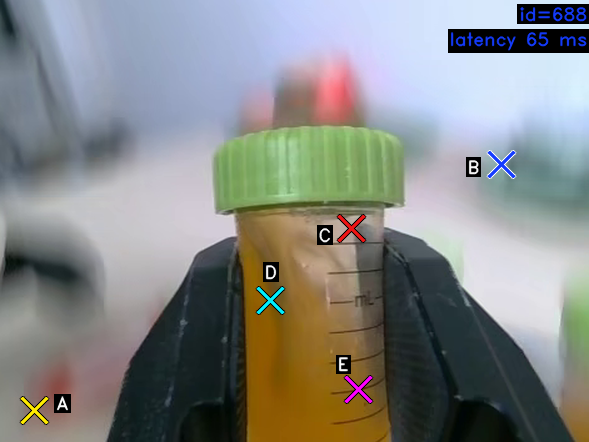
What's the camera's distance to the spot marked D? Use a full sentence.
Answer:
The image puts the spot marked D at a depth of 3.3in.
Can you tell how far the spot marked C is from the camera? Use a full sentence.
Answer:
The image puts the spot marked C at a depth of 3.3in.
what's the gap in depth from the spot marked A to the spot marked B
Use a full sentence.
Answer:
The difference in camera distance, the spot marked B minus the spot marked A, is 9.5in.
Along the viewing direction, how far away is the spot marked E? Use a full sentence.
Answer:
From where the picture was taken, the spot marked E is about 3.3in away.
